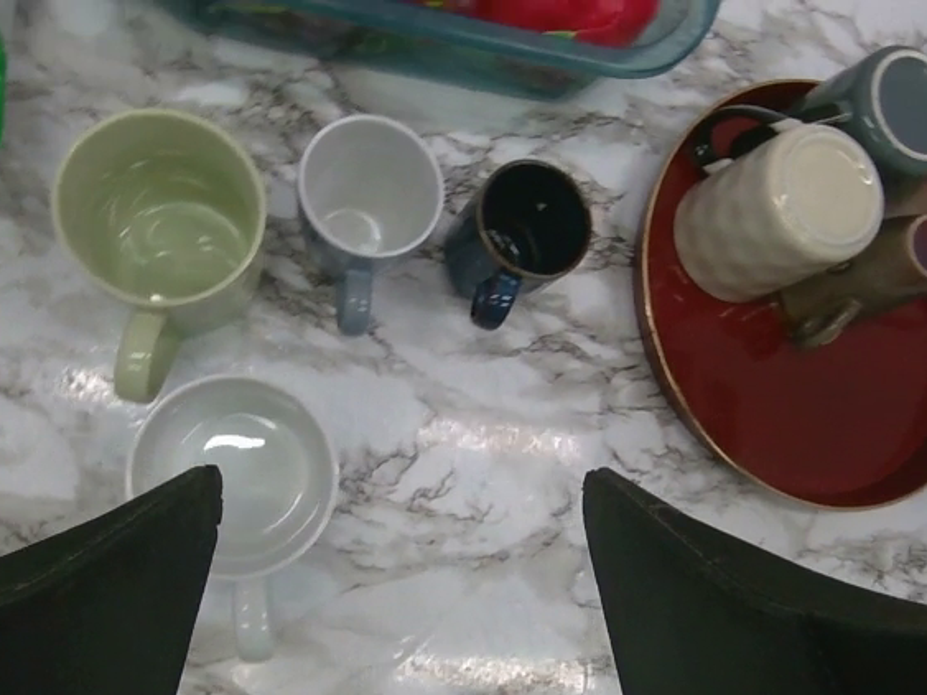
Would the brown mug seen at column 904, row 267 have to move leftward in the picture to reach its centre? yes
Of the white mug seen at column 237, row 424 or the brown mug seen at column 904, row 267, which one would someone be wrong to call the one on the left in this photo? the brown mug
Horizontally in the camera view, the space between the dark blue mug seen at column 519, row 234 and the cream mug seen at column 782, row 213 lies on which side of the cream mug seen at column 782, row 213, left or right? left
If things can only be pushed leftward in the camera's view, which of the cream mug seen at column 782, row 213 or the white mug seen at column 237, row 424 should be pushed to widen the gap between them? the white mug
